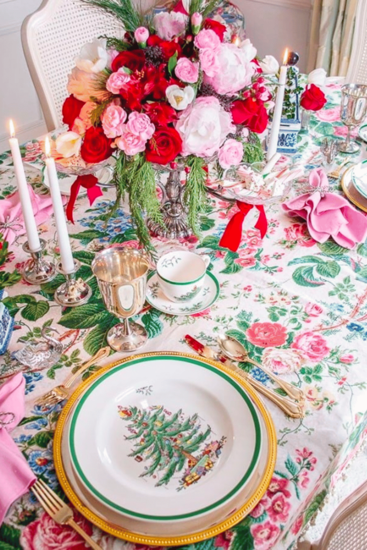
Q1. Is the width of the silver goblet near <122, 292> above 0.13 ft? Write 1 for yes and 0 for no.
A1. 1

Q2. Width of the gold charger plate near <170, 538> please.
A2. Approximately 1.0 ft.

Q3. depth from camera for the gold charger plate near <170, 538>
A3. Roughly 3.7 ft.

